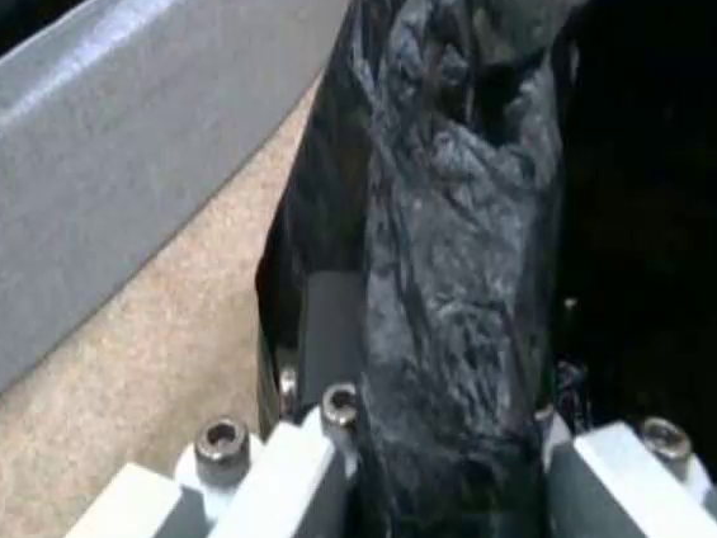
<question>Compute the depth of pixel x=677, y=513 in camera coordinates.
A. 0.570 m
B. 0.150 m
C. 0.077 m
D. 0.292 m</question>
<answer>C</answer>
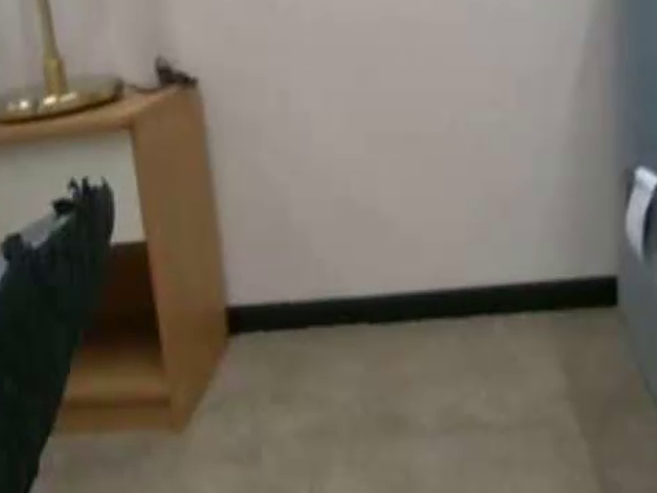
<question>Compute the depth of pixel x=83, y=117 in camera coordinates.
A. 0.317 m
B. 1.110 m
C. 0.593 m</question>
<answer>B</answer>
